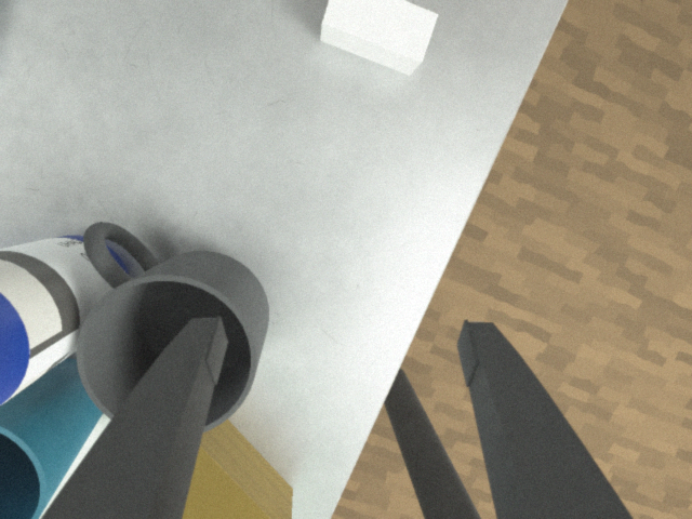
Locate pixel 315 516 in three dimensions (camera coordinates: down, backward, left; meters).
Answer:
(0.202, -0.328, 0.024)

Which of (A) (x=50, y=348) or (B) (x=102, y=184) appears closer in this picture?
(A) (x=50, y=348)

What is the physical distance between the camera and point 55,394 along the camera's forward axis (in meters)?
0.242

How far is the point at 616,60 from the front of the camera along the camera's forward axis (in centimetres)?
112.2

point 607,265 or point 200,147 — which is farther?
point 607,265

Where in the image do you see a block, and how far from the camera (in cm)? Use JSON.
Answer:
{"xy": [380, 30], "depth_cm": 24.0}

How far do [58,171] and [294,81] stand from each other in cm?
16.1

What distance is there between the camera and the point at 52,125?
0.261 meters

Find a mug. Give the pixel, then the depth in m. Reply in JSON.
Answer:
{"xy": [162, 314], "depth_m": 0.284}

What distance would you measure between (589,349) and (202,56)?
1.367 meters

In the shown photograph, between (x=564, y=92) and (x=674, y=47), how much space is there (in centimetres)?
32.4

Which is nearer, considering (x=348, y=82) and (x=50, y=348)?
(x=50, y=348)

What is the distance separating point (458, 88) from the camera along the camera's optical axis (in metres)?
0.280

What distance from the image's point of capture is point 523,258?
3.929ft

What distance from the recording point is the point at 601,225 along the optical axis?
1.202 m

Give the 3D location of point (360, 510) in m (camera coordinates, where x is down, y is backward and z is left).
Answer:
(0.780, -1.295, -0.045)

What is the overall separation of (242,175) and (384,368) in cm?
17.1

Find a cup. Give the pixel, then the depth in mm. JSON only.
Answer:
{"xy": [45, 436], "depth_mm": 215}

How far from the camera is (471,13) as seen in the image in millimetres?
272

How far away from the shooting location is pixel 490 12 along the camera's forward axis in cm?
27.3
